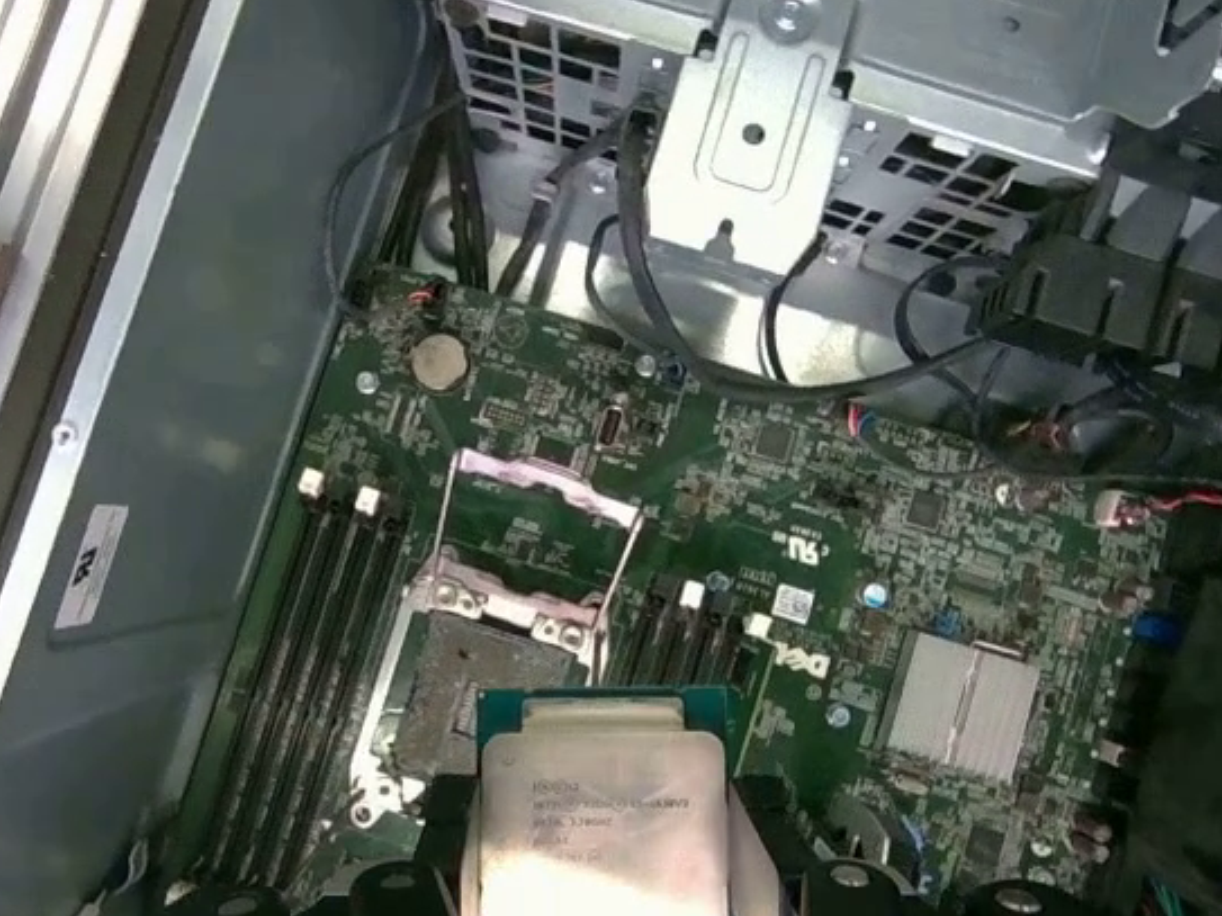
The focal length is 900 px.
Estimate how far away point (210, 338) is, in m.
0.235
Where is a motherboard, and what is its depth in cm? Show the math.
Position in the image: (523, 505)
Endpoints: (259, 564), (1089, 805)
Size in the image = √((1089 - 259)² + (805 - 564)²) = 864 px
Real size ≈ 30.4 cm
Distance from the camera = focal length × real size / size in the image = 900 × 30.4 / 864 = 31.7 cm
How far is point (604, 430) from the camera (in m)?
0.309
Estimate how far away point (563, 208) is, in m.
0.342
